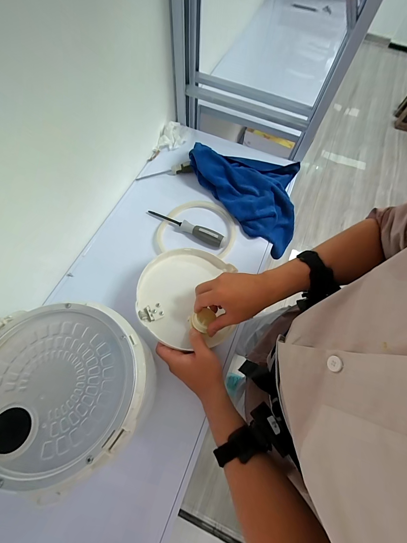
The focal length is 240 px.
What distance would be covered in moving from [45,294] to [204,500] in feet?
4.099

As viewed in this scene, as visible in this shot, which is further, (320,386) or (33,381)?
(33,381)

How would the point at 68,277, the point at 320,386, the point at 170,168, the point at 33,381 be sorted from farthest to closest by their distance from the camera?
the point at 170,168, the point at 68,277, the point at 33,381, the point at 320,386

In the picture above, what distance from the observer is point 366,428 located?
7.34 inches

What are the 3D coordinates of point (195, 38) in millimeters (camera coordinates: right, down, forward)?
(-20, -597, 619)

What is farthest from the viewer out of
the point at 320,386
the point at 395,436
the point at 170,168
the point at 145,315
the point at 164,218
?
the point at 170,168

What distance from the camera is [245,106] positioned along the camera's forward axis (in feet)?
2.209

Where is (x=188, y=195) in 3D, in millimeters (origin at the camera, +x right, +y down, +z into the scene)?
(-42, -209, 661)

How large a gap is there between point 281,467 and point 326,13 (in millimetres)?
1836

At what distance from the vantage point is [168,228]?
1.975 feet

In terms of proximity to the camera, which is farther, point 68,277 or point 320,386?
point 68,277

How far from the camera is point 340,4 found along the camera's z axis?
1149 millimetres

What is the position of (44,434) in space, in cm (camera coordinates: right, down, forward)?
(-17.0, 17.3, 25.7)

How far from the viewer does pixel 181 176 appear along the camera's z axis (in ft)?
2.188

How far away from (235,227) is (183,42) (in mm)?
490

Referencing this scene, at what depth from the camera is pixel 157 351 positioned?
42.8cm

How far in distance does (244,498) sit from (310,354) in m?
0.209

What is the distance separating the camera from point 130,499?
2.107 ft

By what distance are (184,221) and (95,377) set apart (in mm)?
396

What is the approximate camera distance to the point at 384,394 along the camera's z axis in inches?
7.26

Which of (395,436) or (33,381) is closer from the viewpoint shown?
(395,436)

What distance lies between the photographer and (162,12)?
54.5 centimetres
